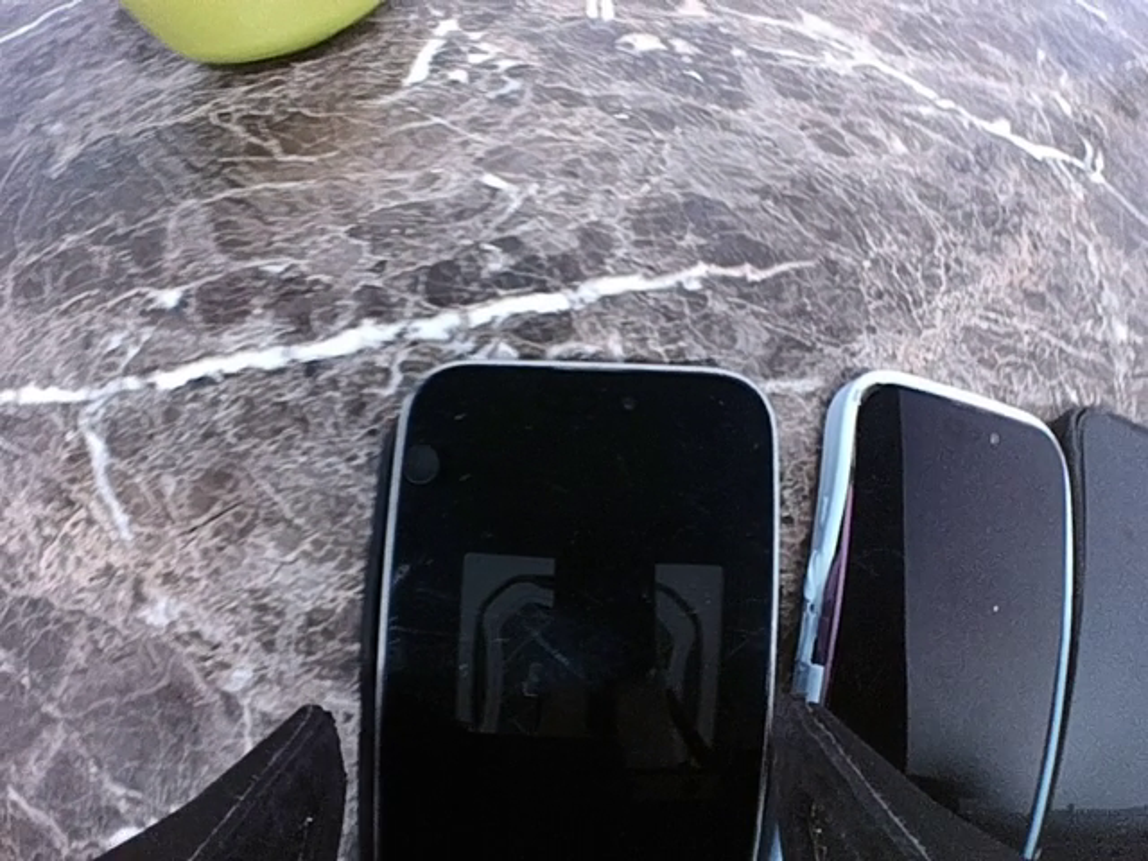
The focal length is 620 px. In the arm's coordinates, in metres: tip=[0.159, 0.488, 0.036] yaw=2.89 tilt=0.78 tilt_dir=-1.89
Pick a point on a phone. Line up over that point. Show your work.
Phone: at (574, 610)
Where the gripper would land: (557, 739)
Error right in the picture ≈ 0.002 m
Error up in the picture ≈ 0.023 m
Picture right, in the arm's axes = (cos(yaw), sin(yaw)) = (cos(2.89), sin(2.89)) = (-0.969, 0.249)
Picture up, in the arm's axes = (-sin(yaw), cos(yaw)) = (-0.249, -0.969)
Move = error right * picture right + error up * picture up = 0.002 * (-0.969, 0.249) + 0.023 * (-0.249, -0.969) = (-0.008, -0.022) m
Target = tip + move = (0.159, 0.488) + (-0.008, -0.022) = (0.151, 0.466) m
Length of the move = sqrt((-0.008)^2 + (-0.022)^2) = 0.023 m
Lined up already (within 0.02 m)? 0.023 >= 0.02, so no
